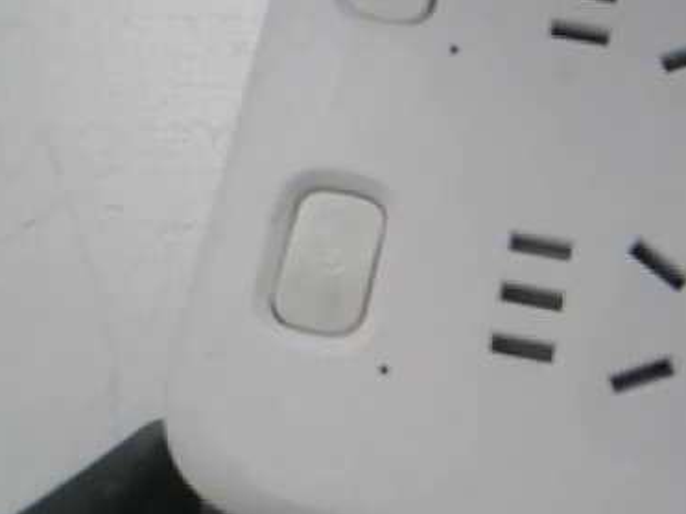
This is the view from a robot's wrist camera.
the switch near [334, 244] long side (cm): 1.5
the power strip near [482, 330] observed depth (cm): 9.3
